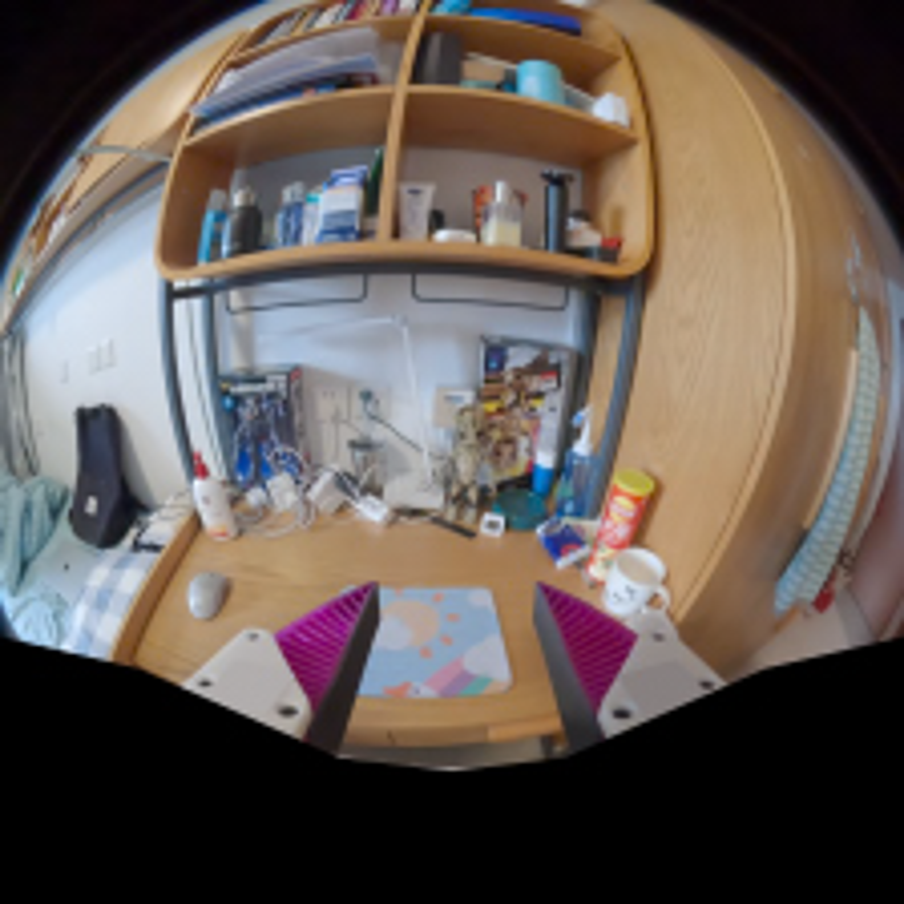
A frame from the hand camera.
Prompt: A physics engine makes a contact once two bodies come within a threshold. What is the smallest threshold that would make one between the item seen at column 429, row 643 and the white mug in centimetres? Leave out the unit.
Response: 17.7

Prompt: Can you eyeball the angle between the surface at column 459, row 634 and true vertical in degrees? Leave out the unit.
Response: 89

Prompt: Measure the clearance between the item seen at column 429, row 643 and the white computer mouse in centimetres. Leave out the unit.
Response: 27.6

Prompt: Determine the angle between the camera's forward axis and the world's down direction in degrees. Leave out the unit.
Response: 64

